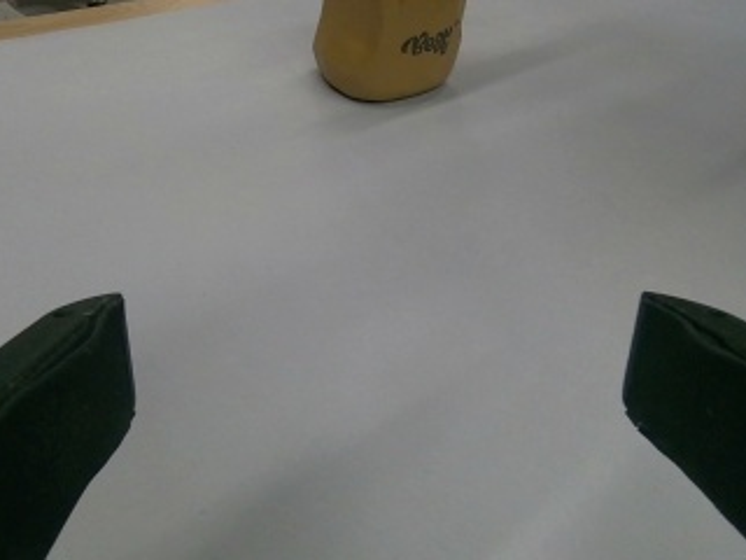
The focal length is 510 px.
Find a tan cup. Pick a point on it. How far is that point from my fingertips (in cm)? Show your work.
Where the fingertips would meet: at (367, 313), depth ≈ 11.4 cm
Tan cup: at (388, 40), depth ≈ 26.1 cm
Forward = object depth − fingertip depth = 26.1 − 11.4 = 14.7 cm
Right of the fingertips ≈ 2.3 cm
Down from the fingertips ≈ -13.1 cm
Distance = √(forward² + right² + down²) = √(14.7² + 2.3² + (-13.1)²) = 19.8 cm
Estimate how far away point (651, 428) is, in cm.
8.5
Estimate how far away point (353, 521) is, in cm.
13.2
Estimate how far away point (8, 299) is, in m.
0.177
